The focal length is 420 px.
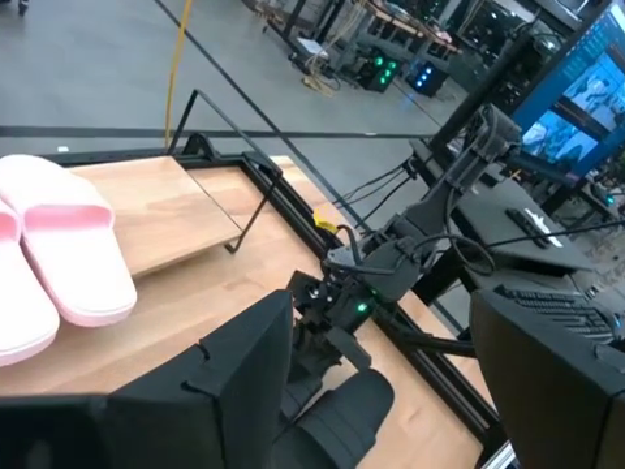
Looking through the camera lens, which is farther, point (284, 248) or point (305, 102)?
point (305, 102)

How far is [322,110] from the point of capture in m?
3.833

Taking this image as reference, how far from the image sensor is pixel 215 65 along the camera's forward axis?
3.301 m

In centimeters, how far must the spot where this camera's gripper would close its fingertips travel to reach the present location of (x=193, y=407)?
6.4

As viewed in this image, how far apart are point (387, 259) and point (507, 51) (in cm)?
89.9

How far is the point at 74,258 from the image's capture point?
1.607ft

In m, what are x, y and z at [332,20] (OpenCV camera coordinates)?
(0.225, -2.302, 4.530)

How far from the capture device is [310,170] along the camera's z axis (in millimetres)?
2980

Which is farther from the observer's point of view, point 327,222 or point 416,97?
point 416,97

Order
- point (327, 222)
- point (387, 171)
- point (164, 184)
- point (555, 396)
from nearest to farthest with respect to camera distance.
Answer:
1. point (555, 396)
2. point (164, 184)
3. point (327, 222)
4. point (387, 171)

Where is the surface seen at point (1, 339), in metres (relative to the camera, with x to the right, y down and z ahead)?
(-0.273, 0.093, 0.392)

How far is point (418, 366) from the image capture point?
761 mm

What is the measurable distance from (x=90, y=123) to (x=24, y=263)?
1934 mm

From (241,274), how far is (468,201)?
66.2 centimetres

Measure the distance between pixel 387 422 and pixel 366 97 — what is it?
15.177 ft

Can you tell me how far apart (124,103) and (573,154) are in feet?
7.239

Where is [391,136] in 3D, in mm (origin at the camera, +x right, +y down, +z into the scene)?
(825, -1020, 4335)

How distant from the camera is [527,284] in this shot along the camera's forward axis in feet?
3.588

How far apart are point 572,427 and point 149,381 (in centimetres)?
6.6

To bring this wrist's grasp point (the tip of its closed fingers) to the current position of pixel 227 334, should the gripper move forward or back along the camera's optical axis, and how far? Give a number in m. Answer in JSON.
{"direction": "back", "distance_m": 0.028}

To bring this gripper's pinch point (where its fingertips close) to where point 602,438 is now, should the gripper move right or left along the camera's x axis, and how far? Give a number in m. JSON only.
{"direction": "right", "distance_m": 0.022}

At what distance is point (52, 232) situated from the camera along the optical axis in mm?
498

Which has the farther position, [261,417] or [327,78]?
[327,78]

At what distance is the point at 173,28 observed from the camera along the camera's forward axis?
134.53 inches

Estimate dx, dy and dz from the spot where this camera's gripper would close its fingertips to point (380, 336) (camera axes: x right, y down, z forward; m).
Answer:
(0.109, 0.170, 0.667)

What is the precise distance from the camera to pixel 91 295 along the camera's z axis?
1.529ft

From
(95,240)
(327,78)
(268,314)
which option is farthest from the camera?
(327,78)
